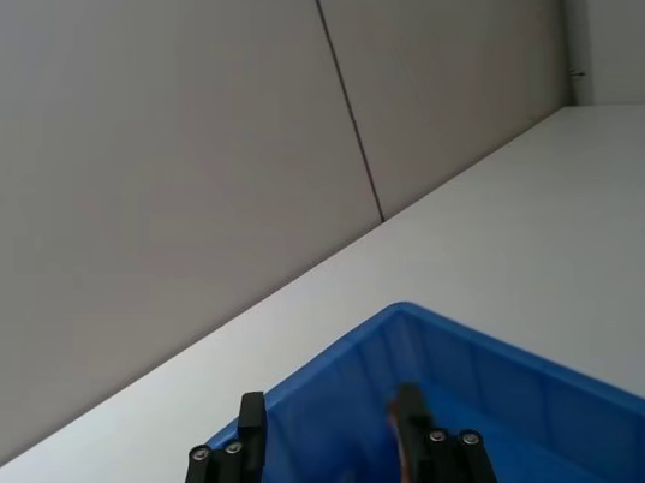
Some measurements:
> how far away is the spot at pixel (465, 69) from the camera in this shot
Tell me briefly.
26.1 inches, roughly.
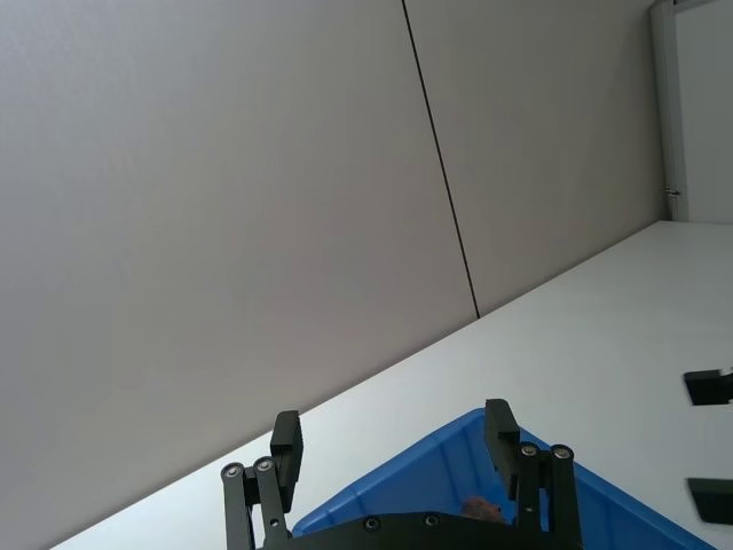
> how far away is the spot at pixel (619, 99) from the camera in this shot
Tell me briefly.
27.7 inches, roughly.
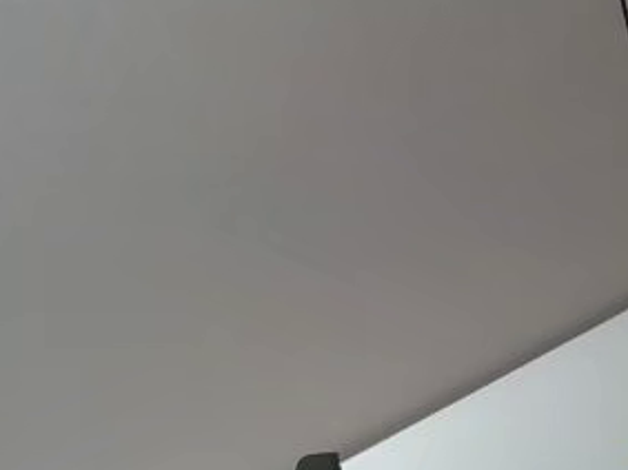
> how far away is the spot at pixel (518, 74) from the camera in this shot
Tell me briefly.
21.5 inches, roughly.
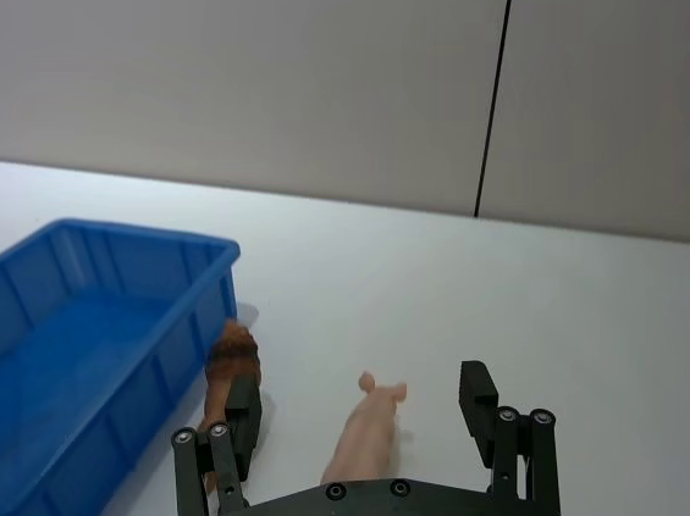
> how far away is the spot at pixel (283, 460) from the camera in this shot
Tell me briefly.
12.0 inches, roughly.
